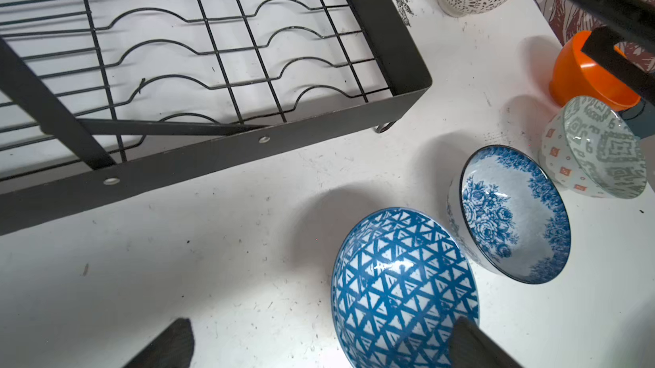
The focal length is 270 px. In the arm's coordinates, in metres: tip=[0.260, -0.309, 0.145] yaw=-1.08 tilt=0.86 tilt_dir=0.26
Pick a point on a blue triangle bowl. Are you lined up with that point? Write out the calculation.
Blue triangle bowl: pixel (401, 302)
Going straight down, the gripper lands at: (272, 306)
Offset right in the image ≈ 0.110 m
Offset up in the image ≈ 0.001 m
Image right, in the arm's axes = (cos(yaw), sin(yaw)) = (cos(-1.08), sin(-1.08)) = (0.471, -0.882)
Image up, in the arm's axes = (-sin(yaw), cos(yaw)) = (0.882, 0.471)
Move = offset right · image right + offset up · image up = 0.110 · (0.471, -0.882) + 0.001 · (0.882, 0.471) = (0.053, -0.097) m
Target = tip + move = (0.260, -0.309) + (0.053, -0.097) = (0.313, -0.406) m
Length of the move = √(0.053² + (-0.097)²) = 0.111 m
Lined up (within 0.02 m)? 0.111 ≥ 0.02, so no
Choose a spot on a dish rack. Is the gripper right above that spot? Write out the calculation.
Dish rack: pixel (405, 68)
Going straight down, the gripper lands at: (272, 306)
Offset right in the image ≈ 0.109 m
Offset up in the image ≈ 0.197 m
Image right, in the arm's axes = (cos(yaw), sin(yaw)) = (cos(-1.08), sin(-1.08)) = (0.471, -0.882)
Image up, in the arm's axes = (-sin(yaw), cos(yaw)) = (0.882, 0.471)
Move = offset right · image right + offset up · image up = 0.109 · (0.471, -0.882) + 0.197 · (0.882, 0.471) = (0.225, -0.003) m
Target = tip + move = (0.260, -0.309) + (0.225, -0.003) = (0.485, -0.312) m
Length of the move = √(0.225² + (-0.003)²) = 0.225 m
Lined up (within 0.02 m)? 0.225 ≥ 0.02, so no
